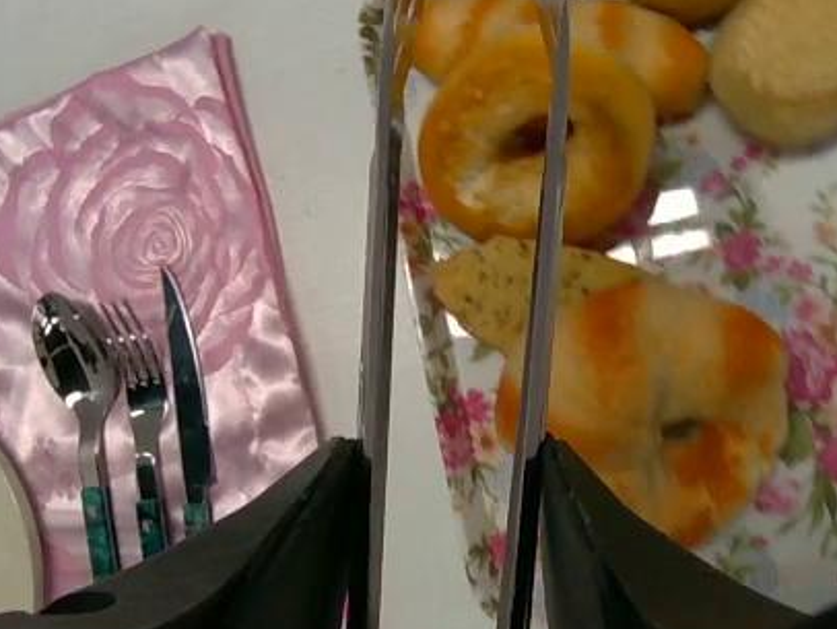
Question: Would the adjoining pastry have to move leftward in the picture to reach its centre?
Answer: yes

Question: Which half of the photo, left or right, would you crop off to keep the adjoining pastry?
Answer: left

